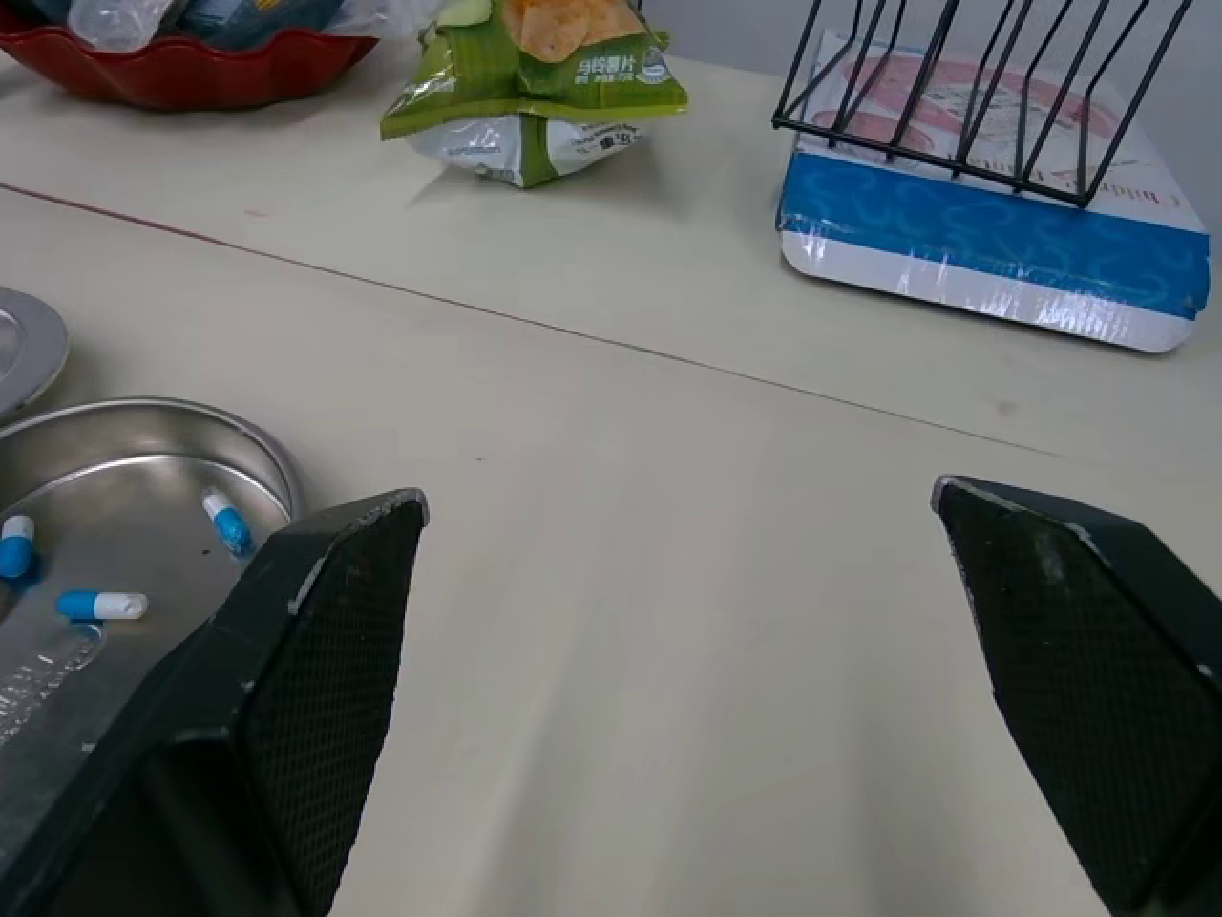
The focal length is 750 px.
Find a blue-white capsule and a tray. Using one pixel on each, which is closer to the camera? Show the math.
Blue-white capsule: at (79, 606), depth ≈ 19.5 cm
Tray: at (107, 476), depth ≈ 22.6 cm
Depths: 19.5 < 22.6
Closer: blue-white capsule
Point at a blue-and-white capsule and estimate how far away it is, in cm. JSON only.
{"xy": [20, 526], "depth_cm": 21.0}
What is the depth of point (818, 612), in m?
0.218
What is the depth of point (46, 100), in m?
0.423
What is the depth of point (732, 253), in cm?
37.2
